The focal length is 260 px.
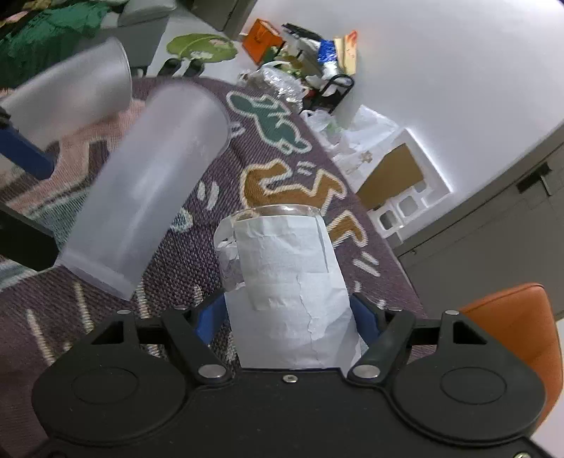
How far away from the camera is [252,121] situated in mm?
318

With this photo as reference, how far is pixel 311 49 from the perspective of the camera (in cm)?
143.8

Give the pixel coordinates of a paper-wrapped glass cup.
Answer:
(289,278)

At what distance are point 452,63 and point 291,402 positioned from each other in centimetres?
161.8

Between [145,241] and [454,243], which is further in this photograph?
[454,243]

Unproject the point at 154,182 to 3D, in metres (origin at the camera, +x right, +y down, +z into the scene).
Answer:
(-0.082, -0.030, 0.143)

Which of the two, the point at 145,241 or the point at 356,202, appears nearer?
the point at 145,241

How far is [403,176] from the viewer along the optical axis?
137.7cm

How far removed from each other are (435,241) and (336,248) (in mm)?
1316

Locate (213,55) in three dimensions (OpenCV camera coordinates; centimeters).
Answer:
(-62.6, -145.2, 175.6)

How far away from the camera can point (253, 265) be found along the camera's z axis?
106 mm

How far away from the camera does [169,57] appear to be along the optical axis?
149.3 centimetres

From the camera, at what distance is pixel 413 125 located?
1305 millimetres

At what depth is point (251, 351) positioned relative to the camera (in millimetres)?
99

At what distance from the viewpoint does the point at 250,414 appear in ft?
0.141

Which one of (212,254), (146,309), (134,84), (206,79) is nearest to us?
(146,309)

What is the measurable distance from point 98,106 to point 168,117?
9.0 cm

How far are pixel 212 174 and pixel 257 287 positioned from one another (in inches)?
6.79
